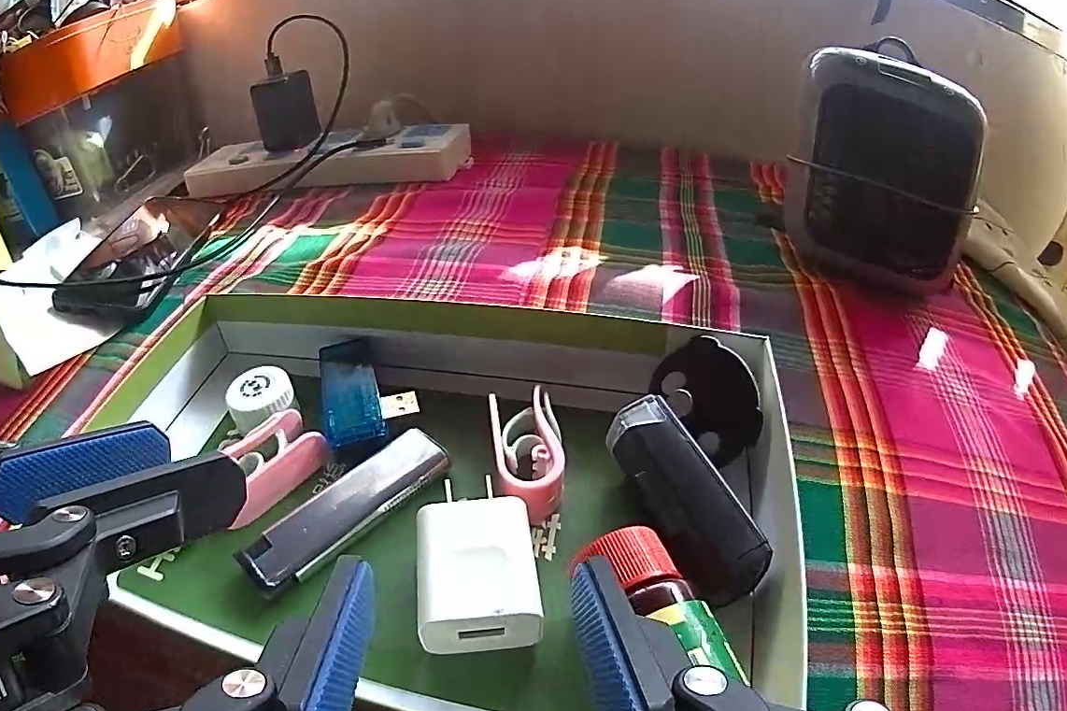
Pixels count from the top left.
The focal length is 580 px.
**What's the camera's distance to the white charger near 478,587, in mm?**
146

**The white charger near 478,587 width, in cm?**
3.2

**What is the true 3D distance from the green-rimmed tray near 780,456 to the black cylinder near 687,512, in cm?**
3.6

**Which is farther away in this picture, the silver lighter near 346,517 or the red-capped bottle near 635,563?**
silver lighter

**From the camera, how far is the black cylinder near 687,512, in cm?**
15.1

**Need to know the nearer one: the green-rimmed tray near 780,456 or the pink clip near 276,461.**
green-rimmed tray

